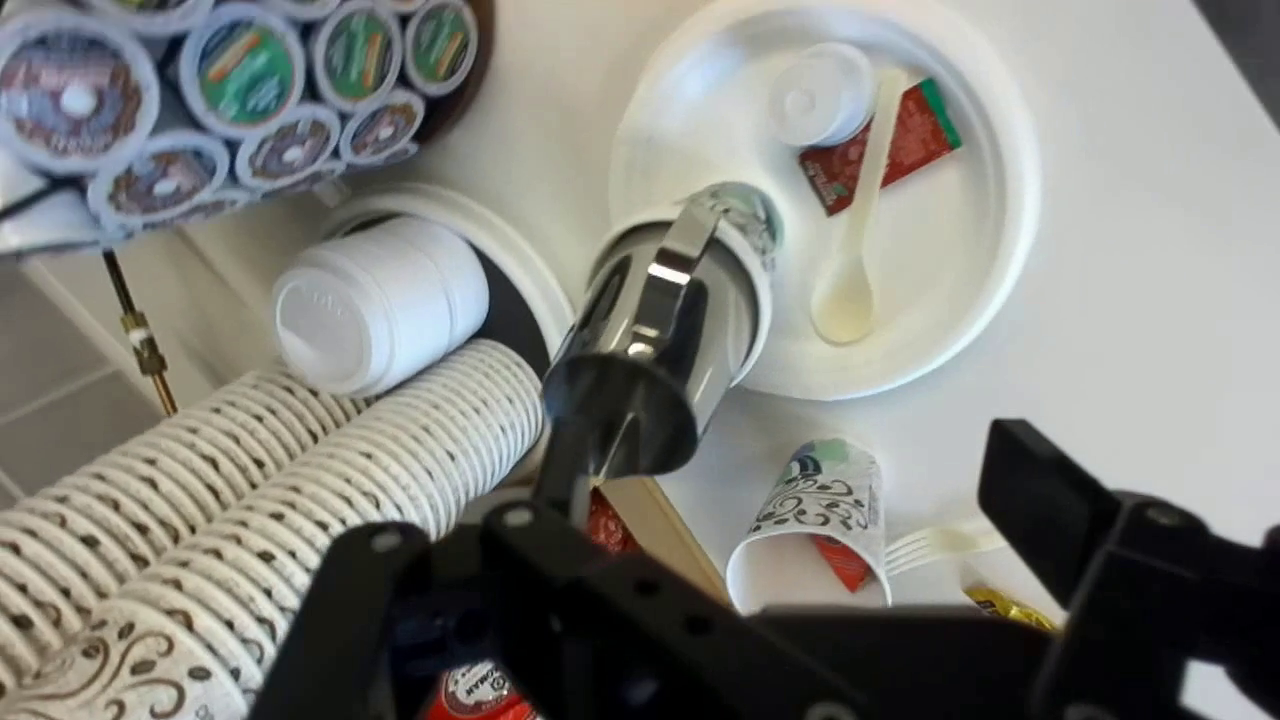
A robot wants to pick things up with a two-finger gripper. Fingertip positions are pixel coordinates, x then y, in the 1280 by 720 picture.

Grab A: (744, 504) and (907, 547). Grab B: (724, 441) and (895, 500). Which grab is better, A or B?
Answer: A

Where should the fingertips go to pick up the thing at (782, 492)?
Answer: [[746, 488], [912, 545]]

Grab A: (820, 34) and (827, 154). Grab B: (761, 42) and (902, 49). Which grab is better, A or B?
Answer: A

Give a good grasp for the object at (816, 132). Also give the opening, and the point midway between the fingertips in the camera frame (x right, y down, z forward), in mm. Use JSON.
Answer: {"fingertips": [[785, 42], [871, 146]], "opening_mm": 67, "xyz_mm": [91, -133, 364]}

